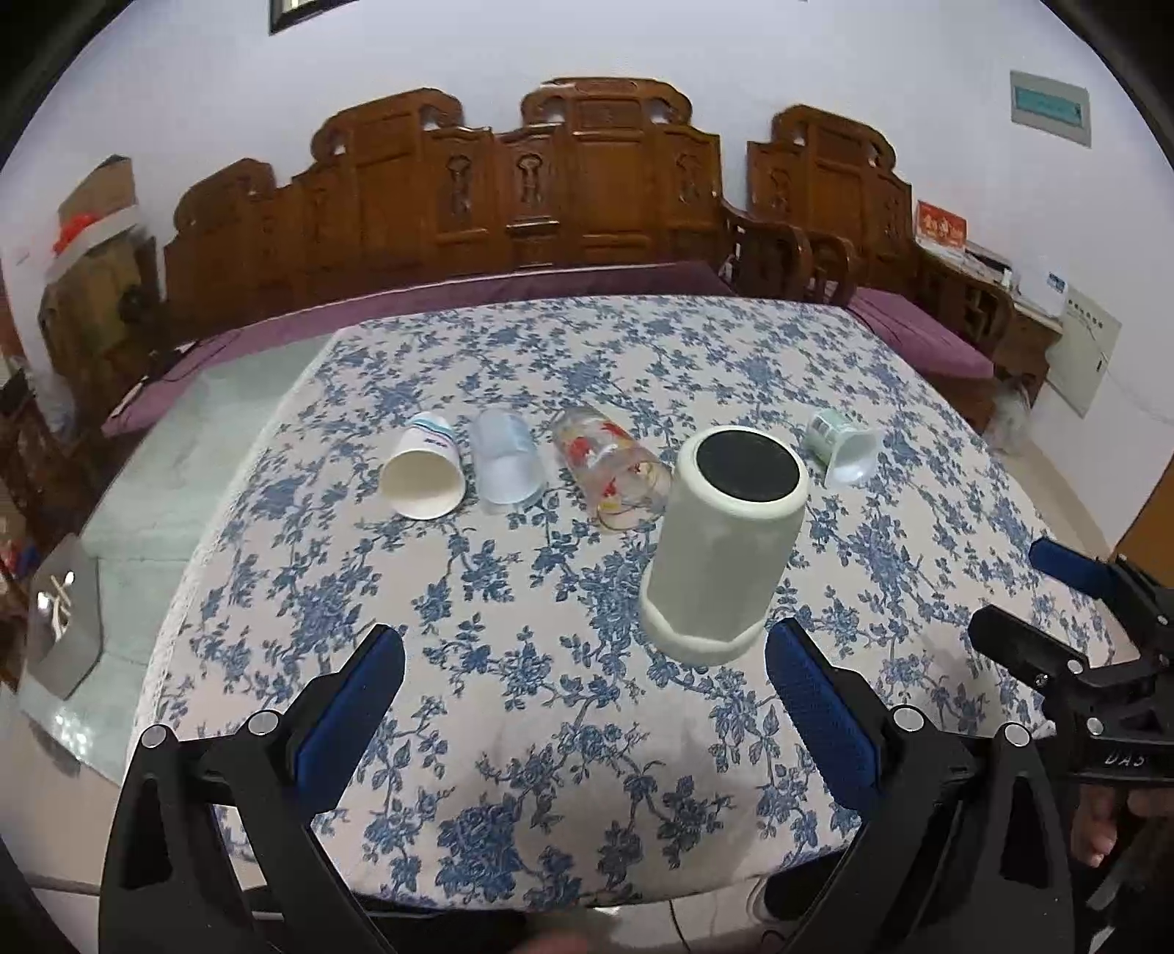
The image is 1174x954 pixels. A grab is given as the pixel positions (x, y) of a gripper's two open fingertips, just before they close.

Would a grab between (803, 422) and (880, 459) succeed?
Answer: Yes

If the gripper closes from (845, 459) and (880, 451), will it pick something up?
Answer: No

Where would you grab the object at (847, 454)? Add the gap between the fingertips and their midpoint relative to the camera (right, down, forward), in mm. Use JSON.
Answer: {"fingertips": [[802, 423], [880, 460]], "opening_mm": 90, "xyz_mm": [252, -57, 393]}

